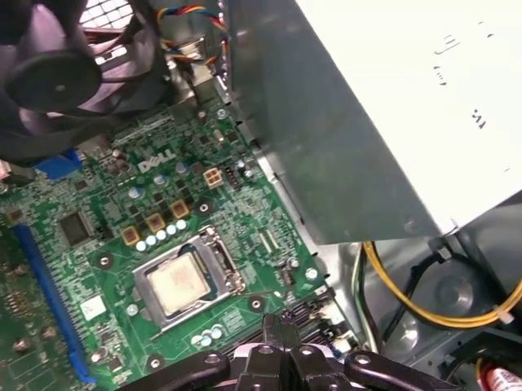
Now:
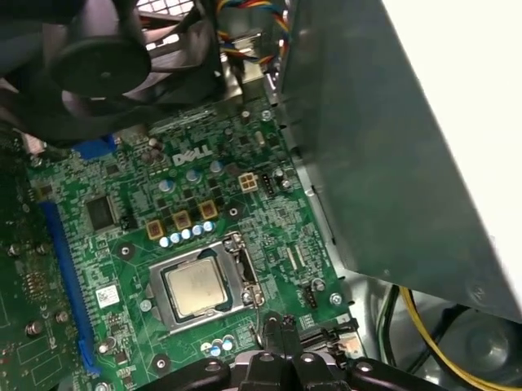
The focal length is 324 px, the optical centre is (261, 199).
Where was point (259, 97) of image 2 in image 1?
[213, 98]
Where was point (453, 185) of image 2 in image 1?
[371, 134]
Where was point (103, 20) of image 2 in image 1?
[49, 37]
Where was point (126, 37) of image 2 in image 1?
[74, 51]
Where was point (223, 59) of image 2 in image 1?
[173, 66]
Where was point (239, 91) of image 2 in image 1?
[191, 93]
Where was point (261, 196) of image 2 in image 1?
[228, 189]
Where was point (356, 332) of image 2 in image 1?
[333, 300]
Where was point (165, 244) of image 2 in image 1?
[143, 248]
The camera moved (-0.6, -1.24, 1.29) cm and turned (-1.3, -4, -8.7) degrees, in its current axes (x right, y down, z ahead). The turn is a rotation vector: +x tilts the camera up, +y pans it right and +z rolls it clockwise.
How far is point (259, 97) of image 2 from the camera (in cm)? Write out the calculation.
In image 1: (213, 98)
Lens distortion: small
With the camera's turn undone = (213, 98) rotated by (1.3, 4, 8.7) degrees = (252, 86)
Parallax in y = 86 - 97 = -11 px
Pixels from centre = 86 - 199 = -113 px
Depth = (focal length * move down - pixels from centre * move ahead) / parallax = (324 * (-1.24) - (-113) * 1.29) / (-11) = (-401.76 - (-145.77)) / (-11) = -255.99 / (-11) = 23.3 cm
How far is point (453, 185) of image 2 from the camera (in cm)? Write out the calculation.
In image 1: (371, 134)
Lens distortion: small
With the camera's turn undone = (371, 134) rotated by (1.3, 4, 8.7) degrees = (407, 144)
Parallax in x = 407 - 453 = -46 px
Pixels from centre = 407 - 261 = 146 px
Depth = (focal length * move right - pixels from centre * move ahead) / parallax = (324 * (-0.6) - 146 * 1.29) / (-46) = (-194.4 - 188.34) / (-46) = -382.74 / (-46) = 8.3 cm
